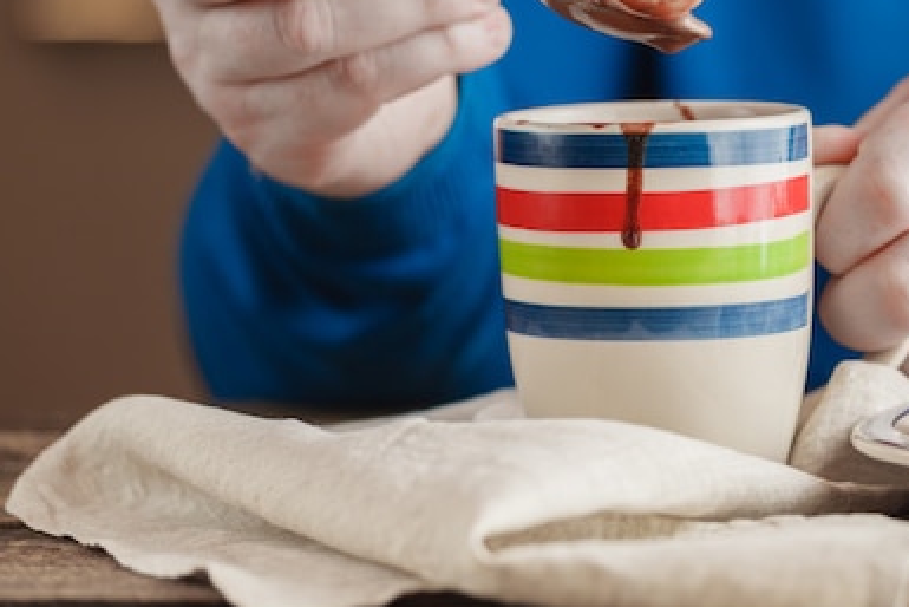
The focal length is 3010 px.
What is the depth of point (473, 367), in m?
1.03
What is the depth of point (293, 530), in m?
0.70
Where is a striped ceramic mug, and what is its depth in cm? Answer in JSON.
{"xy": [659, 263], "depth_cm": 73.9}
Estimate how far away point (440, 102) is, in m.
0.96
